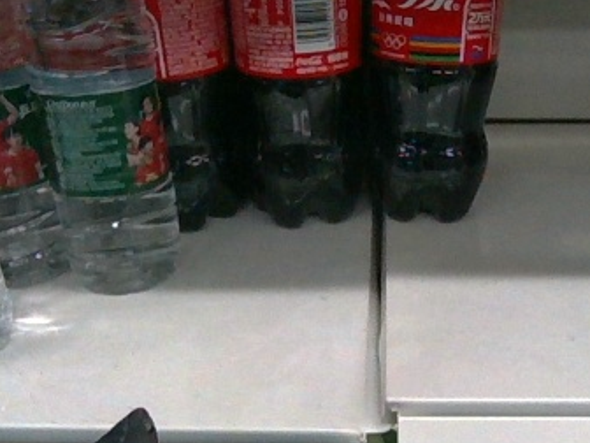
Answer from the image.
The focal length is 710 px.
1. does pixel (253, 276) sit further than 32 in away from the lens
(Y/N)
N
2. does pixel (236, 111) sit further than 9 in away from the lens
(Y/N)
Y
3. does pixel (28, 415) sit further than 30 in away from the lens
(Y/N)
N
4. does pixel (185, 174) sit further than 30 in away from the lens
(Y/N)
N
